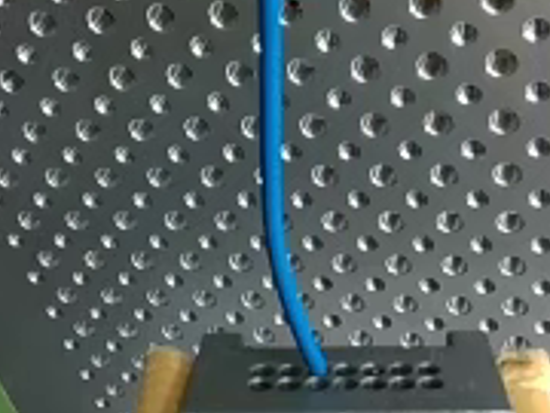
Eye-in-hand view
Query: For this photo, is the surface at [29, 53] or the surface at [53, 282] closer to the camera?
Result: the surface at [29, 53]
Query: In three-dimensional space, how far apart are the surface at [4, 185] and the surface at [365, 203]?
Result: 13.4 centimetres
Query: I'd like the distance from the camera to the surface at [184, 344].
Result: 38.1 centimetres
Query: Give the depth of the surface at [533, 319] relative to the camera.
Result: 32.3 centimetres
Query: Where along the depth axis is the surface at [4, 185], counting from the camera?
Result: 34.6 centimetres
